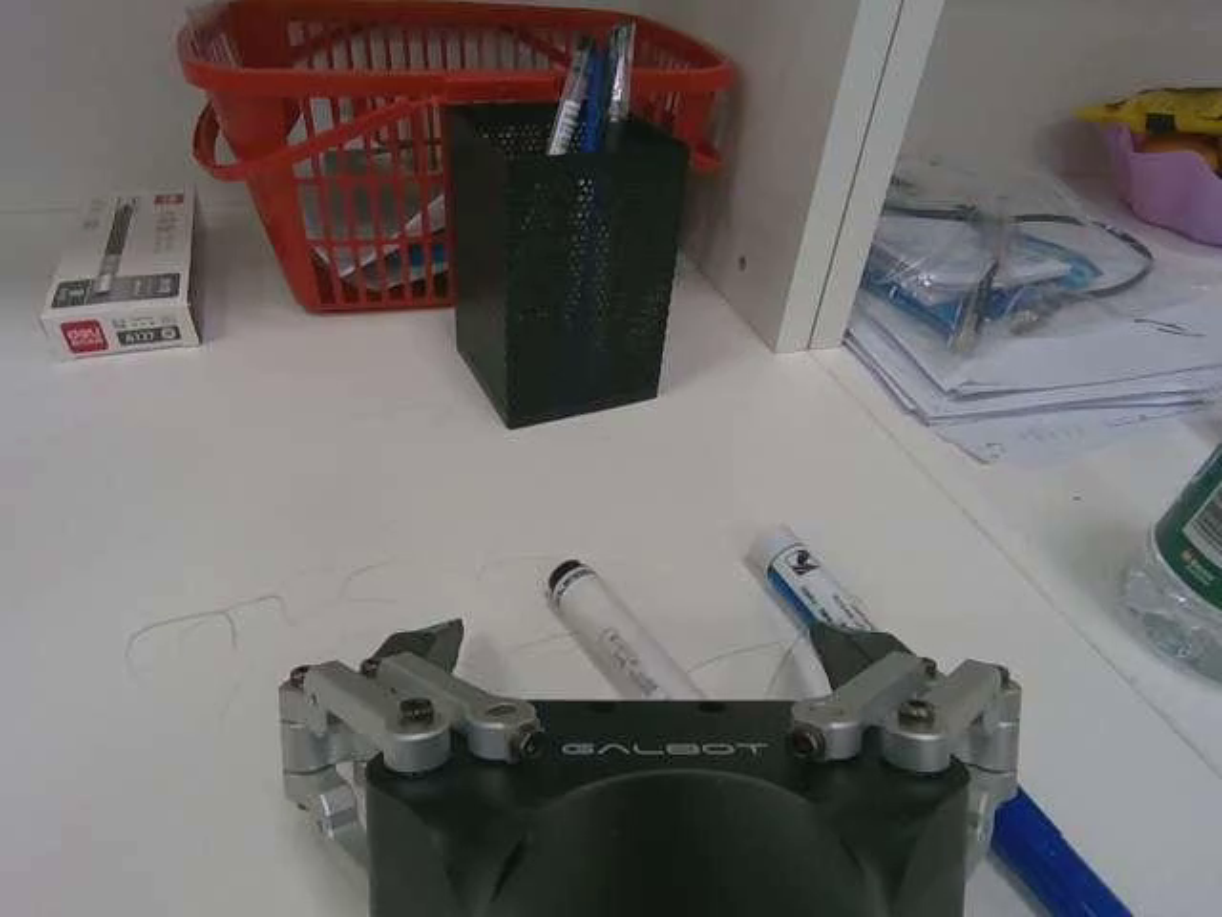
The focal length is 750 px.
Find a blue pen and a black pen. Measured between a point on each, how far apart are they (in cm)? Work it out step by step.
Blue pen: at (812, 587), depth ≈ 23.3 cm
Black pen: at (615, 637), depth ≈ 22.0 cm
Difference in the image plane ≈ 6.3 cm
Depth difference = 23.3 - 22.0 = 1.3 cm
Total distance = √(difference in the image plane² + depth difference²) = √(6.3² + 1.3²) = 6.4 cm
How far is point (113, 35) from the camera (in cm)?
40.8
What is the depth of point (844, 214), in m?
0.335
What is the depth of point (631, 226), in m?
0.277
